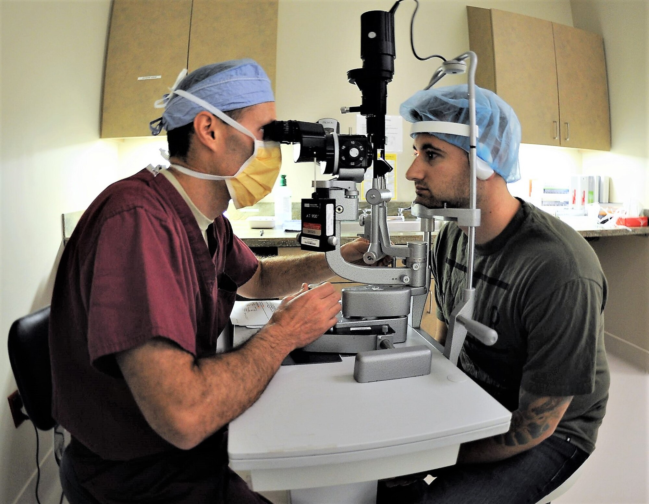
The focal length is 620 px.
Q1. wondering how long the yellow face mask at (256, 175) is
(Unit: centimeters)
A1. About 16 cm.

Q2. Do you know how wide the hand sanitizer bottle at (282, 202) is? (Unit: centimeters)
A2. About 6 cm.

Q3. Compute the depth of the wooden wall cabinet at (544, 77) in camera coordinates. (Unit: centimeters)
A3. About 273 cm.

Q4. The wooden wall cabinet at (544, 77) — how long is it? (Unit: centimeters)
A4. About 86 cm.

